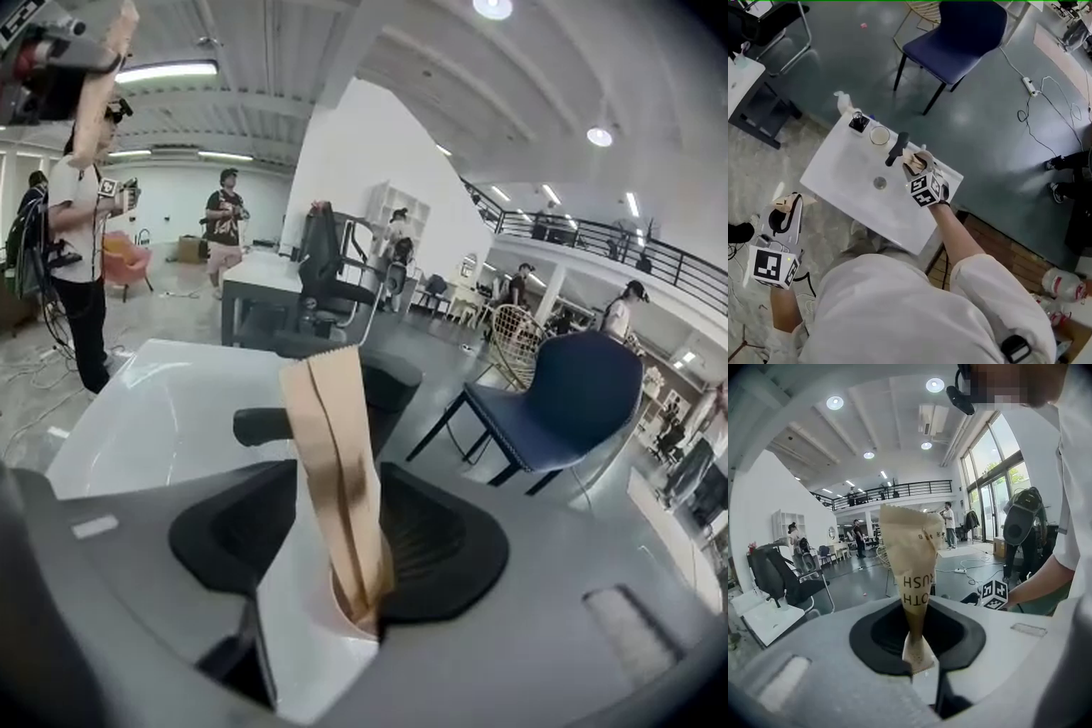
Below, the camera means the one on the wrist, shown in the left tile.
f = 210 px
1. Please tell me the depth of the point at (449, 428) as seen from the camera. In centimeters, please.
120.8 centimeters
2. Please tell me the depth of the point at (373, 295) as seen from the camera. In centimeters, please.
166.5 centimeters
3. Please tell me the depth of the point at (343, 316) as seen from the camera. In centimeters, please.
230.4 centimeters
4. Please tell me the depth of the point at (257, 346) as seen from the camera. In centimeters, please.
113.0 centimeters
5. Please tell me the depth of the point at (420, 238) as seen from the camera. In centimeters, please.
340.0 centimeters
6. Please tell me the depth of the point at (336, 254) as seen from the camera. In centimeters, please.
130.5 centimeters
